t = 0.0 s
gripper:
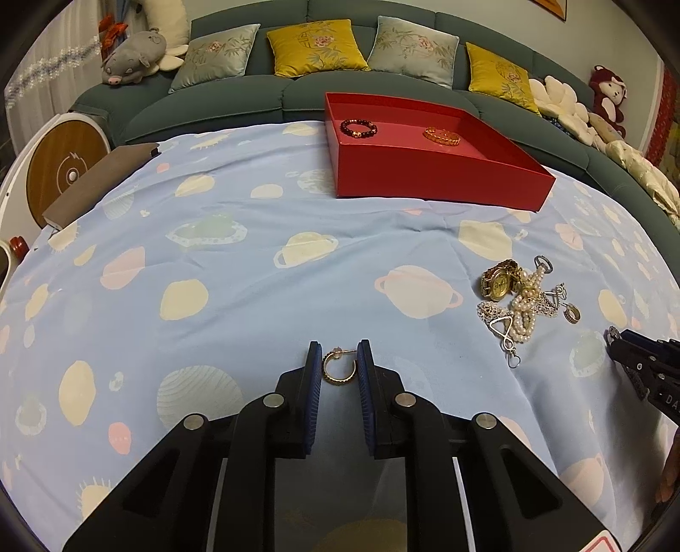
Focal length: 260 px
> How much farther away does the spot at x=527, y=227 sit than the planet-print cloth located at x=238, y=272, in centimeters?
4.8 cm
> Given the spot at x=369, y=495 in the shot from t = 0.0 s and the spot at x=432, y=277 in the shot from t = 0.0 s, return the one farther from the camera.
the spot at x=432, y=277 in the shot from t = 0.0 s
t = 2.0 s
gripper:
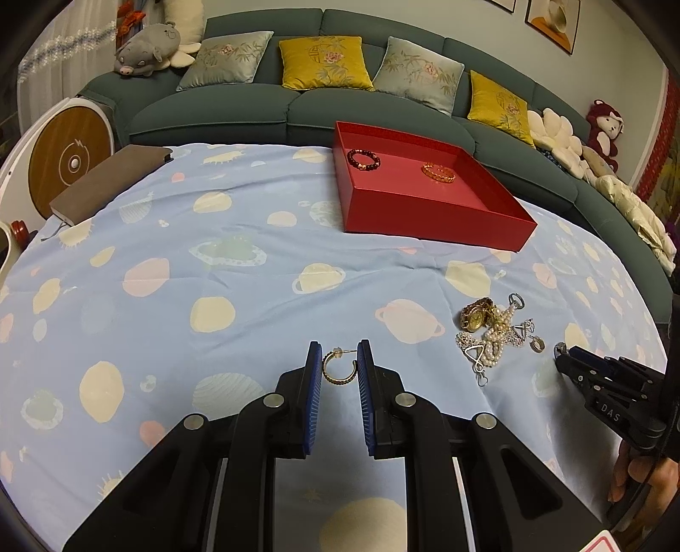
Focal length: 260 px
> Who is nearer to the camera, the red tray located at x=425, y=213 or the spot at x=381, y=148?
the red tray located at x=425, y=213
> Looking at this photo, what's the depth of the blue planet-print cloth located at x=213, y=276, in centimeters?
19.3 cm
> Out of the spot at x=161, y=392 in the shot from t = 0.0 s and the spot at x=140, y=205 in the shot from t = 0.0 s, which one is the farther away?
the spot at x=140, y=205 in the shot from t = 0.0 s
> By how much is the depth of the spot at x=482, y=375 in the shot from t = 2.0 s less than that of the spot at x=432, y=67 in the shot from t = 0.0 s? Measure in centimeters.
66.6 cm
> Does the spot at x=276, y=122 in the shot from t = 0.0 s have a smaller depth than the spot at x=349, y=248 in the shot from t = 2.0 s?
no
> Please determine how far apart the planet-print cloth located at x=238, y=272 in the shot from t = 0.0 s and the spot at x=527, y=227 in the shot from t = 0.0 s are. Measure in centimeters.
25.8 cm
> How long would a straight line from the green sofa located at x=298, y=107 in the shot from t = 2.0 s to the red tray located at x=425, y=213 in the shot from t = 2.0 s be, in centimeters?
78.3 cm
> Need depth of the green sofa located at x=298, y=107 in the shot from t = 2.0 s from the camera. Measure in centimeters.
74.9 cm
